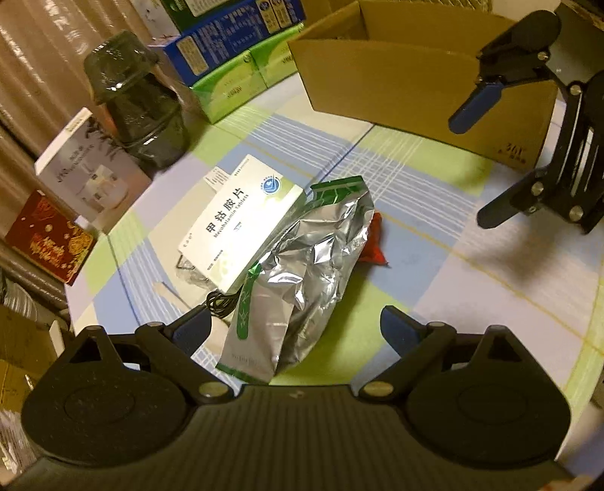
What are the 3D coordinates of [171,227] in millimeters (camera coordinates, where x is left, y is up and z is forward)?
(180, 19, 381)

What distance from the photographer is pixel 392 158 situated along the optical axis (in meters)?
0.32

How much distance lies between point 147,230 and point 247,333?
0.30m

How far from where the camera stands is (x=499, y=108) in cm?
20.9

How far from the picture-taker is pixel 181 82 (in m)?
0.42

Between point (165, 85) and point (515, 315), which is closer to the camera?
point (515, 315)

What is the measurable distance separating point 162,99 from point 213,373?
41.7 cm

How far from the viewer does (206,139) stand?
0.47m

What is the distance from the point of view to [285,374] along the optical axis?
231 millimetres

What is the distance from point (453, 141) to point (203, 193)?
1.147ft

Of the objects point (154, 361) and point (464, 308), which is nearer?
point (154, 361)

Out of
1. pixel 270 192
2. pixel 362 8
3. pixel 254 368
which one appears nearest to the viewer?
pixel 254 368

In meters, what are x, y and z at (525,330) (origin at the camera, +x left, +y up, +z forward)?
(-0.197, -0.078, 0.173)

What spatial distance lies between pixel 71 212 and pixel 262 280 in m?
0.41

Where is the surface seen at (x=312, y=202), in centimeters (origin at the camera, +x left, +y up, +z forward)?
(-1.4, 3.2, 24.0)

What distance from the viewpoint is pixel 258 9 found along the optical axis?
0.38 meters

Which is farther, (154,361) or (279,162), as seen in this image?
(279,162)

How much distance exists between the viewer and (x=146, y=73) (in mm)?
334

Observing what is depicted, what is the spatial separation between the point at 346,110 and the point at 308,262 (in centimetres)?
26.9

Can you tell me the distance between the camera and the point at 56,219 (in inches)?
13.55

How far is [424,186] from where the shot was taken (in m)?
0.29

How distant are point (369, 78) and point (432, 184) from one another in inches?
5.89

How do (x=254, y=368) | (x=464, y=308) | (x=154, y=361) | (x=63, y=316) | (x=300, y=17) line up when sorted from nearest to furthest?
1. (x=154, y=361)
2. (x=254, y=368)
3. (x=464, y=308)
4. (x=300, y=17)
5. (x=63, y=316)
